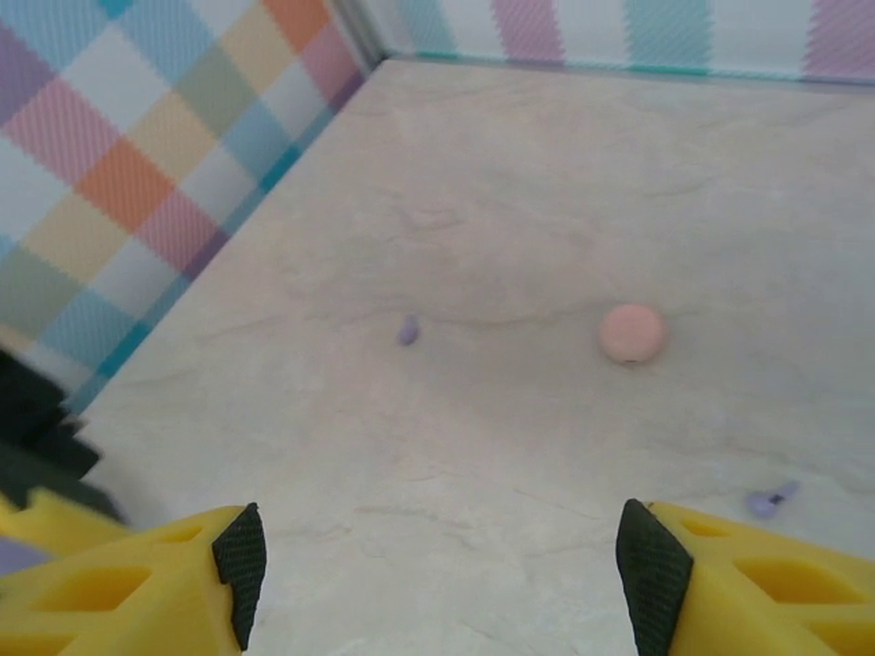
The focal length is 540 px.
Question: Is the pink round case at (632, 332) narrow enough relative to a 2 cm gripper opening?
Answer: no

Question: If we moved the pink round case at (632, 332) instead of the camera, which way sideways would it need to go to be horizontally centred in the photo?
Answer: left

